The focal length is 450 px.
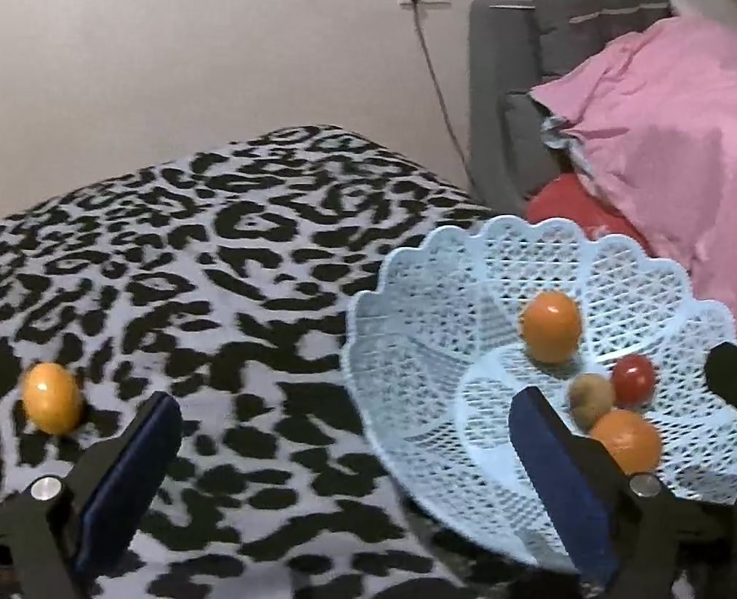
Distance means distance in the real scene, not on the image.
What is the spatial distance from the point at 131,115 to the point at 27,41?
1.243 feet

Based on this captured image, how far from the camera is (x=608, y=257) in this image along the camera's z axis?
0.258 metres

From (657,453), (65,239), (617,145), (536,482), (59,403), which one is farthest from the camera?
(617,145)

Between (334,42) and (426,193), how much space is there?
3.053ft

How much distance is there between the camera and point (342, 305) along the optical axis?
299 mm

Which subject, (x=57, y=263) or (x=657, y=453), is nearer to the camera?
(x=657, y=453)

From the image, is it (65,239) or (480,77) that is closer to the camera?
(65,239)

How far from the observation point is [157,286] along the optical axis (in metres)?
0.310

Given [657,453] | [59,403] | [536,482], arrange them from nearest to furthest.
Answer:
[536,482], [657,453], [59,403]

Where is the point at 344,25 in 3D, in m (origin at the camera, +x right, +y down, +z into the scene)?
(-0.060, -0.758, 1.076)

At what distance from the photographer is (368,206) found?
0.392 m

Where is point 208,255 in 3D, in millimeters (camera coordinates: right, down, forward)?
(-127, -34, 338)

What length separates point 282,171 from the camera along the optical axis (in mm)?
457

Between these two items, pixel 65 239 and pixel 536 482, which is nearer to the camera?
pixel 536 482

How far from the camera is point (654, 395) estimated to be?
21.7 cm

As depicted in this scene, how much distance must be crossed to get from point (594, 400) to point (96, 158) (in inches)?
48.42

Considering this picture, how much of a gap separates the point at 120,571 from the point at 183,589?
0.112 feet

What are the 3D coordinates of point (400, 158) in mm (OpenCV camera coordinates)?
(37, -162, 496)

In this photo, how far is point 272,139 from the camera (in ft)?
1.743

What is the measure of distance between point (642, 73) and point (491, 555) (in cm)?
131.3

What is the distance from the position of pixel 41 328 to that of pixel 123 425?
129 millimetres

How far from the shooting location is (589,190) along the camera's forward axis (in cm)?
110.2

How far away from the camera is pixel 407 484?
0.145 meters
